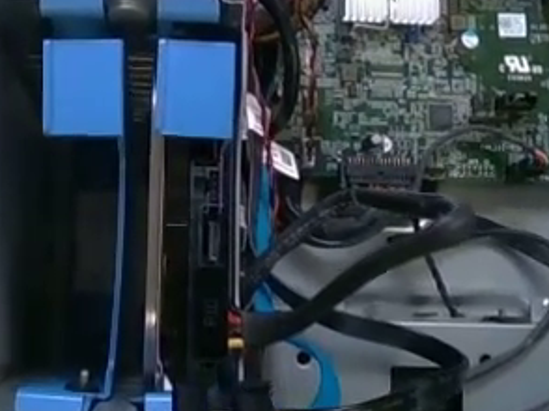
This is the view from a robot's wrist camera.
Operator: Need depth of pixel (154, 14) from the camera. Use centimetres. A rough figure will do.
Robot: 20 centimetres
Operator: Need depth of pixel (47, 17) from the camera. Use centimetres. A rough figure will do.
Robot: 19 centimetres
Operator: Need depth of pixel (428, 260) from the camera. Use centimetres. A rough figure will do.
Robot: 34 centimetres
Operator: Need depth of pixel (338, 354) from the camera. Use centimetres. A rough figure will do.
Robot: 25 centimetres
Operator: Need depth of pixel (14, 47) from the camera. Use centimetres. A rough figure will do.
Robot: 20 centimetres
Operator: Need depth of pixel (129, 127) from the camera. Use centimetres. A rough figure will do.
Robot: 20 centimetres
